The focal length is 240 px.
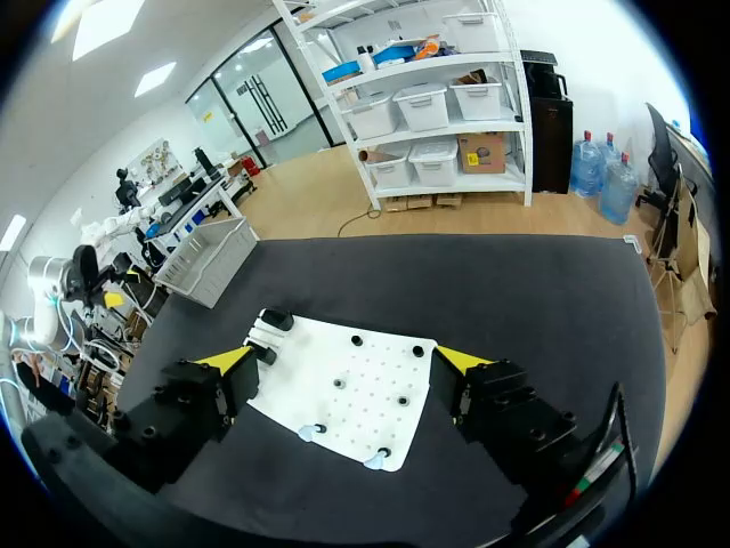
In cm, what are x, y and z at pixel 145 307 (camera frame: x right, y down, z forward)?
(-178.5, 36.2, 150.9)

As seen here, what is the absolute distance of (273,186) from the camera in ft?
10.679

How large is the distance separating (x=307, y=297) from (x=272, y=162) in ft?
14.799

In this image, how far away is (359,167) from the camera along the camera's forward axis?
157.5cm

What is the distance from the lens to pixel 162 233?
1.509 meters

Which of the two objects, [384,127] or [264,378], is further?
[384,127]

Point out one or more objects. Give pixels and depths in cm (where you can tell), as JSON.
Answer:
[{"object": "board", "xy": [355, 394], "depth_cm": 25.1}, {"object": "grey box", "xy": [211, 257]}]

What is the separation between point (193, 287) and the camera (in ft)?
1.428

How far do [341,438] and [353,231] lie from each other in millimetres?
1640

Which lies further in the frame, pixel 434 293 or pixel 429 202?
pixel 429 202

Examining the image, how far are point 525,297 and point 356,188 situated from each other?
2.123m

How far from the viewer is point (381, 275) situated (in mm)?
367

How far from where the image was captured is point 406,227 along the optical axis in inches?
62.74

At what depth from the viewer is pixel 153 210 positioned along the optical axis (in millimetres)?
1339

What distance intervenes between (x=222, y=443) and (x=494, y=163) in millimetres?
1819

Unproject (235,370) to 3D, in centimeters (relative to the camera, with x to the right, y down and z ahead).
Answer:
(-4.7, 4.3, 8.4)

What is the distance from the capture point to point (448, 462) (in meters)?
0.163
